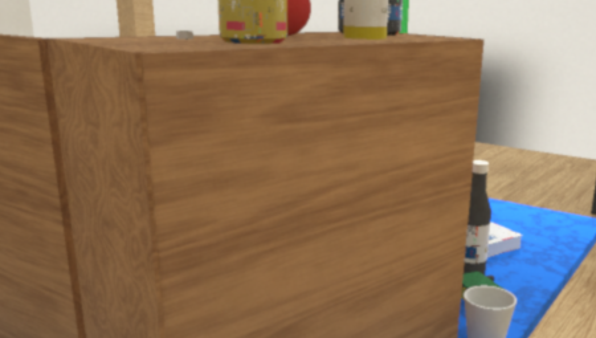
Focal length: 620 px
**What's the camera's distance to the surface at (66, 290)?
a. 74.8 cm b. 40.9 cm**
a

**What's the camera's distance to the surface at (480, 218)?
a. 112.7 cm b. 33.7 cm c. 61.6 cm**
a

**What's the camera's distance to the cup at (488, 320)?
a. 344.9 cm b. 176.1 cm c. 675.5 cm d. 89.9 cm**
d

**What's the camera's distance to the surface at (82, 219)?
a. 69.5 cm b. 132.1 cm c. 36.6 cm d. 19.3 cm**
a

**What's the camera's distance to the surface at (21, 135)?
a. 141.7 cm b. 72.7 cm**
b

